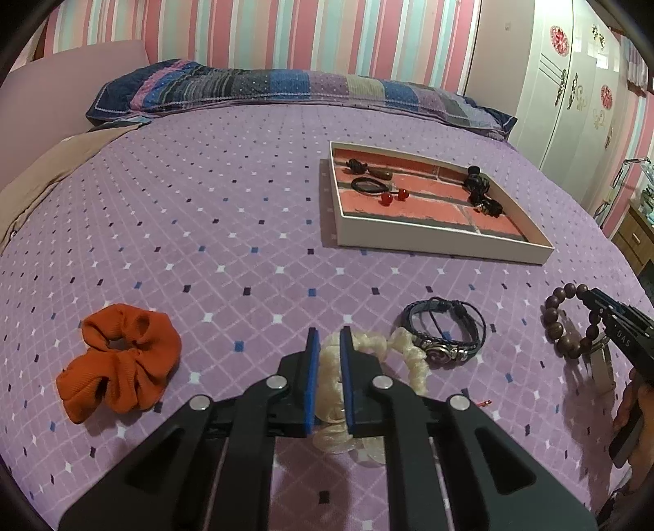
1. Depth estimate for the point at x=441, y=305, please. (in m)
0.198
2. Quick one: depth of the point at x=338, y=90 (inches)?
33.7
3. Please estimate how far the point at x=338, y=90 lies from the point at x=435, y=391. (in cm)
108.6
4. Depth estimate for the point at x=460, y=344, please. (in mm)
156
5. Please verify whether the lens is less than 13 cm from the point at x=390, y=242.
No
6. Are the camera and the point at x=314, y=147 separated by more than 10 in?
Yes
